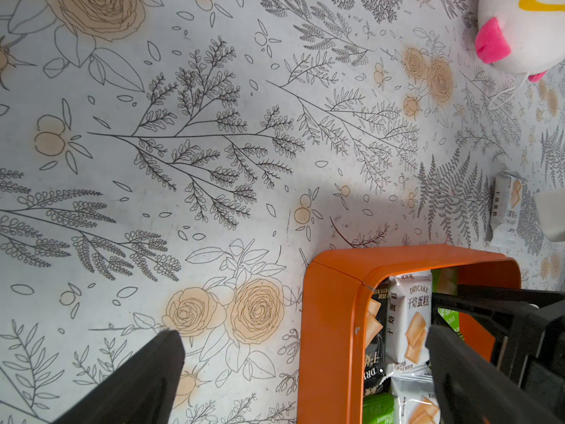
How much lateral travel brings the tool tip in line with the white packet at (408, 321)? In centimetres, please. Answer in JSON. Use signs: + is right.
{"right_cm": 8}
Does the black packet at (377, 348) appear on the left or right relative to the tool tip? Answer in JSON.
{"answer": "right"}
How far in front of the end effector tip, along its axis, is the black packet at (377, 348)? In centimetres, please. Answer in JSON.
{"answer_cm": 5}
